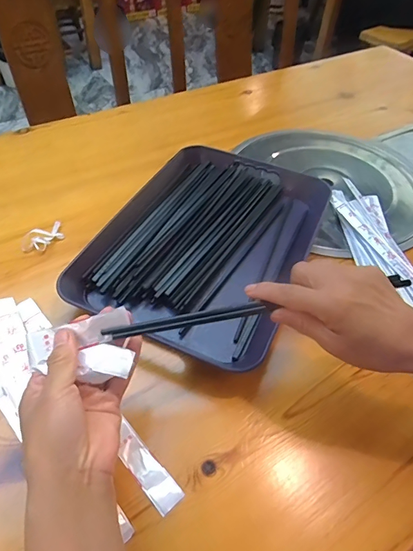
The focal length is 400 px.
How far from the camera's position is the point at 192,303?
0.44 m

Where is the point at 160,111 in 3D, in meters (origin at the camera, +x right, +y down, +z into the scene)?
(-0.089, -0.320, 0.770)

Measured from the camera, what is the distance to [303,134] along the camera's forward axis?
2.405 ft

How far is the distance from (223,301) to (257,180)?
0.23 meters

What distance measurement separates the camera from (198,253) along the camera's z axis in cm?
50.3

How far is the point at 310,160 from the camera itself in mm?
679

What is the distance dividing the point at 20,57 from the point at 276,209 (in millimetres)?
633

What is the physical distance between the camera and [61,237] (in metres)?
0.52

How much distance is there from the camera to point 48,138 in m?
0.69

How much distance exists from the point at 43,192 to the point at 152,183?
171 mm

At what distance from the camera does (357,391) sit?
1.302 ft

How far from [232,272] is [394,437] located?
24.8cm

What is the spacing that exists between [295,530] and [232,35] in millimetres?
1099

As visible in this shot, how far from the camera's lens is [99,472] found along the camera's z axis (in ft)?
0.86

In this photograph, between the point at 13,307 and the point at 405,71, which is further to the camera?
the point at 405,71

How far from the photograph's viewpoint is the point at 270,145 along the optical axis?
0.70 m

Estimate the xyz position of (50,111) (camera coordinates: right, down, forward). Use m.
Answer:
(-0.345, -0.363, 0.876)

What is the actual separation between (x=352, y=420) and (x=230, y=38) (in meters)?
1.01

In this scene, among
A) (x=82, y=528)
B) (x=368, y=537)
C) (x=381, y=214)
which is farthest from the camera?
(x=381, y=214)

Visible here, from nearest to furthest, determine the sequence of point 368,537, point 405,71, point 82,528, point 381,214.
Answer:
point 82,528 → point 368,537 → point 381,214 → point 405,71

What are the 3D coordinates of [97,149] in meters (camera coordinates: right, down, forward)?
(-0.186, -0.216, 0.676)

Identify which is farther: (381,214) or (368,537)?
(381,214)

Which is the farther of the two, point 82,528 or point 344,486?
point 344,486
